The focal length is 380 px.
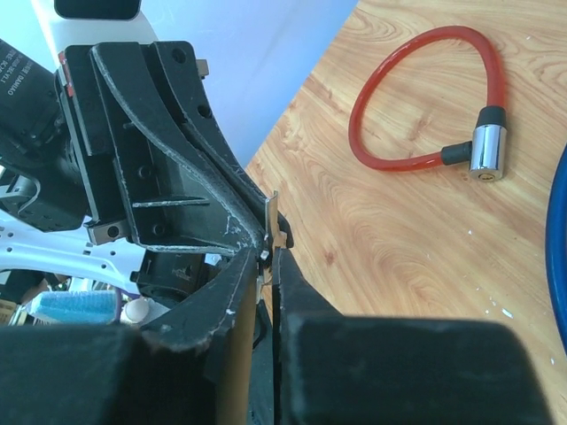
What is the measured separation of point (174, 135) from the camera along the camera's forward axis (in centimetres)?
16.8

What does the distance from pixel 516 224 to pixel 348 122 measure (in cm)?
25.8

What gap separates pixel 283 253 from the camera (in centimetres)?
13.2

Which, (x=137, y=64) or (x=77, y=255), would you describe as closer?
(x=137, y=64)

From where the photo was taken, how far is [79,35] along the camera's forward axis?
18.2 centimetres

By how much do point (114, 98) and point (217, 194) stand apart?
72mm

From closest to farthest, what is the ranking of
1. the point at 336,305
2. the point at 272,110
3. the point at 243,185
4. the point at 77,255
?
the point at 243,185 < the point at 336,305 < the point at 77,255 < the point at 272,110

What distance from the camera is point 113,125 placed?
176 millimetres

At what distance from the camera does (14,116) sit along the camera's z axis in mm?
216

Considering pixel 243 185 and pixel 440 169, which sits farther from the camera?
pixel 440 169

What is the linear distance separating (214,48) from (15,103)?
48.7 centimetres

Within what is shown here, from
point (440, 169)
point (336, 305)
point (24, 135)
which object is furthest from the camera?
point (336, 305)

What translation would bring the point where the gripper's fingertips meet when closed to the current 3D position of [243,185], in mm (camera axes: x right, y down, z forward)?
(-8, -29, 13)

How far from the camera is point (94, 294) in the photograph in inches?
38.47

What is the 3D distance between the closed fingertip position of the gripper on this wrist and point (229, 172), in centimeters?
4.1

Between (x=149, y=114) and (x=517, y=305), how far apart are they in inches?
10.26

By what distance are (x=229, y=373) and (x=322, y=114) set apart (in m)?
0.546

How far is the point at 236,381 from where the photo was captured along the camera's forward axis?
76 millimetres

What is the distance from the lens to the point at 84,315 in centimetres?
93.0

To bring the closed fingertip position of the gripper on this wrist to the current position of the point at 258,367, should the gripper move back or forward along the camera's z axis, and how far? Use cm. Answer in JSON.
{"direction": "back", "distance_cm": 10.2}

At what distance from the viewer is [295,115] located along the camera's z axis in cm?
64.6

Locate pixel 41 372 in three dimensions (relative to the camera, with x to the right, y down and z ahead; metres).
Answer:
(-0.020, 0.013, 0.031)

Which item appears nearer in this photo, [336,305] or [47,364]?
[47,364]

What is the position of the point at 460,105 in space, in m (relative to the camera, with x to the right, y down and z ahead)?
(0.171, -0.103, 0.368)

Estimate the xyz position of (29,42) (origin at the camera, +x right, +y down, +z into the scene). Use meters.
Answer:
(-0.395, -0.264, 0.576)

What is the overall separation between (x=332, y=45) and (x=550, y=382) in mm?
567

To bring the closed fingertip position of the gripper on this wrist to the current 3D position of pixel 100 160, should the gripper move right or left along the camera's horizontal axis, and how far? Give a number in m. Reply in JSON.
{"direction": "left", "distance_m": 0.083}
